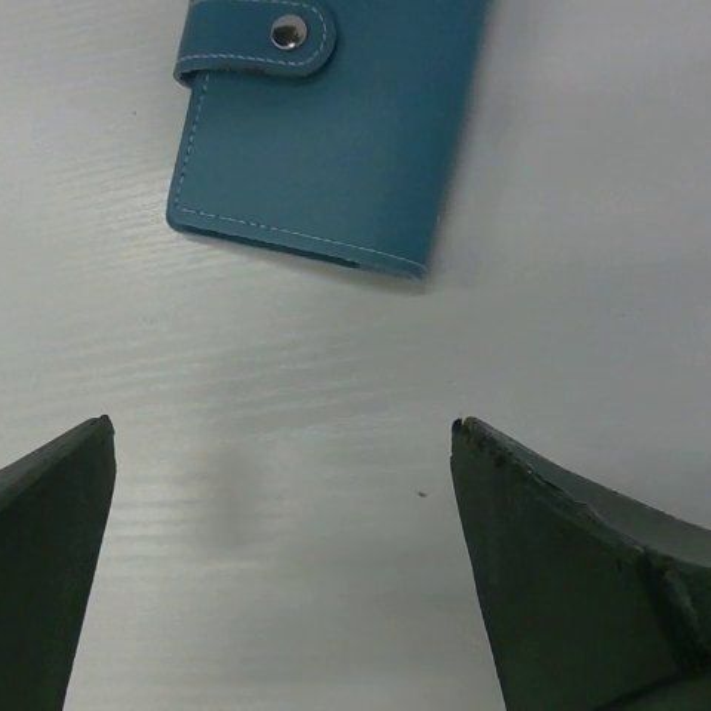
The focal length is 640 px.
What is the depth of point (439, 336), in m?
0.18
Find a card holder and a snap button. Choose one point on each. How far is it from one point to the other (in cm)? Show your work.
Card holder: pixel (328, 80), depth ≈ 16.8 cm
Snap button: pixel (288, 33), depth ≈ 16.7 cm
Gap in the image plane ≈ 1.6 cm
Depth gap = 16.8 - 16.7 = 0.1 cm
Straight-line distance = √(gap in the image plane² + depth gap²) = √(1.6² + 0.1²) = 1.6 cm
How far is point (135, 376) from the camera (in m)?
0.20
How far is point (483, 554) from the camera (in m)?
0.12
